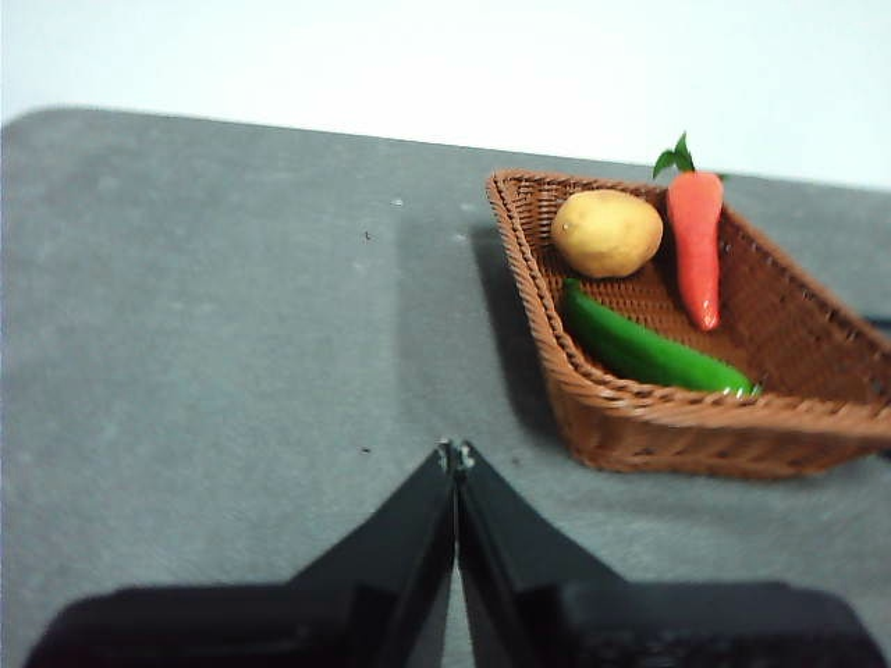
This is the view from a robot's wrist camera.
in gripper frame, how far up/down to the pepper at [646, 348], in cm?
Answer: down 5.5 centimetres
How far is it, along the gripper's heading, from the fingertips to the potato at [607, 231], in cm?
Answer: 30.9 centimetres
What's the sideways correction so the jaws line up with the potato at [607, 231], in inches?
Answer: right 4.0 inches
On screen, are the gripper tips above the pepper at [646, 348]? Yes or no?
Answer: no
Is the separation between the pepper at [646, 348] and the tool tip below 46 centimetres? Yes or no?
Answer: yes
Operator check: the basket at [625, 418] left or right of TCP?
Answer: right
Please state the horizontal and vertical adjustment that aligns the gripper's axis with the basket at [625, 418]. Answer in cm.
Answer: right 7.0 centimetres; down 5.1 centimetres
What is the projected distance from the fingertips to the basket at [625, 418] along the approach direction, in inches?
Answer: 4.6 inches
